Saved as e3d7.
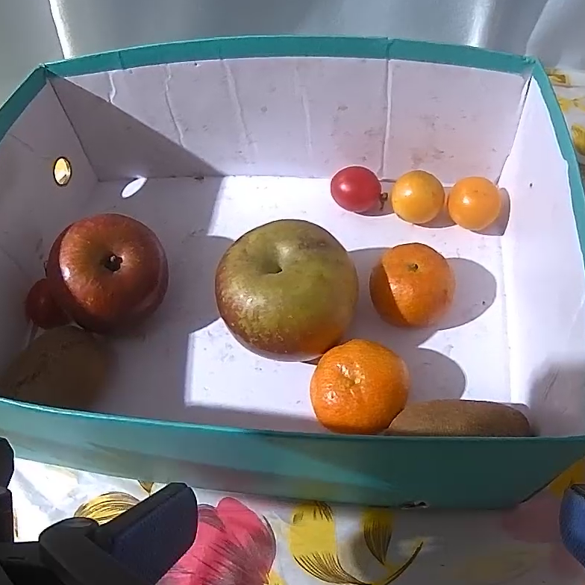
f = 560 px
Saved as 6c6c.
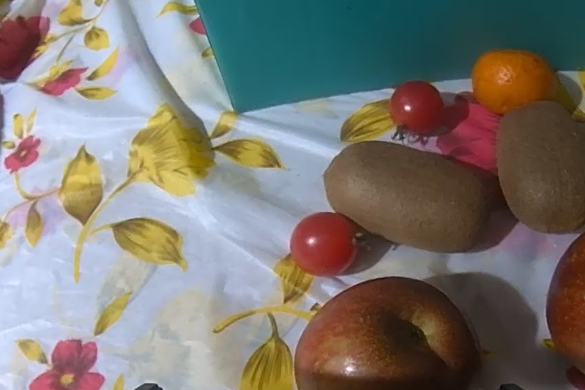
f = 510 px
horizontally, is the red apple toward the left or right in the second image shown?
right
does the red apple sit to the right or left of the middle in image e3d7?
left
